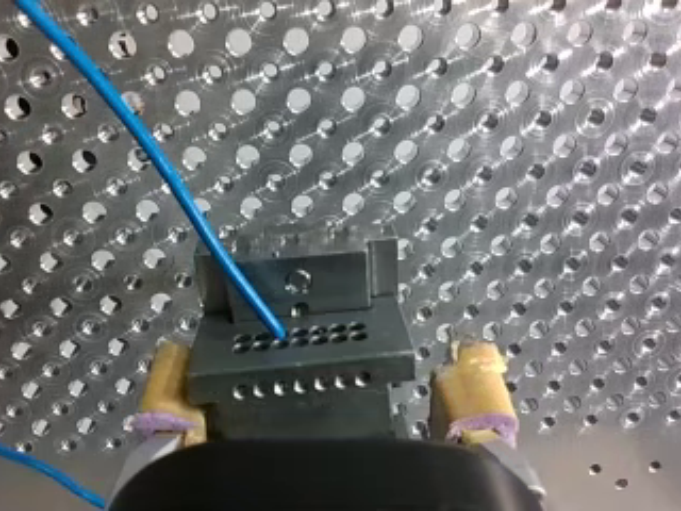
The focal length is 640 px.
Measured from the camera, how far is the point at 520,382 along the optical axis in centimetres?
29.2

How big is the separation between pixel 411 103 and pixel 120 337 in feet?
0.496

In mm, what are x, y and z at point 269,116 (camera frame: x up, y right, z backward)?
(51, -26, -234)

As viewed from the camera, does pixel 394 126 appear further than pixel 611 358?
No

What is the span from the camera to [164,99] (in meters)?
0.229

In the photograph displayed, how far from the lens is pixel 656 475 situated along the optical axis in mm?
320

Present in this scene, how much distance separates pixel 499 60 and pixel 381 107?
44 mm

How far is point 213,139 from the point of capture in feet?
0.775

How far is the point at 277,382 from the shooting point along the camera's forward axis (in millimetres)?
129

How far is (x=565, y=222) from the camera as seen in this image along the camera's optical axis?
26.2 cm

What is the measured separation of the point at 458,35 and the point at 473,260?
0.088m

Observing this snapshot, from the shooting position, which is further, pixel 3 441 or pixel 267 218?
pixel 3 441

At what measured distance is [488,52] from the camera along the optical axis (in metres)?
0.232

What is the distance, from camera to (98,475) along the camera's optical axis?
292 millimetres

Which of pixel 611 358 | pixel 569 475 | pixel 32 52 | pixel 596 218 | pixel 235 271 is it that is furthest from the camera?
pixel 569 475

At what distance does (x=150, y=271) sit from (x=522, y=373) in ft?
0.553

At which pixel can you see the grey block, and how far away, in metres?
[296,356], 0.129 metres

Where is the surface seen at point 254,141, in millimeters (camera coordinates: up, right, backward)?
(42, -32, -238)
